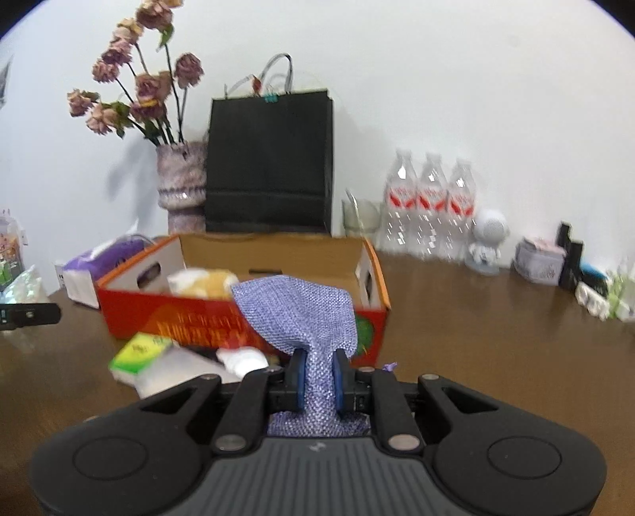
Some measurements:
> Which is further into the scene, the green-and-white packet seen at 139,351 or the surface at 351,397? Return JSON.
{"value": "green-and-white packet seen at 139,351"}
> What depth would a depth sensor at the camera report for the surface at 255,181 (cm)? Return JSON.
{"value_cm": 53.2}
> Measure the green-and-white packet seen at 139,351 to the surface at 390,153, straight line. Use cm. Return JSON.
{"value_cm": 57.1}
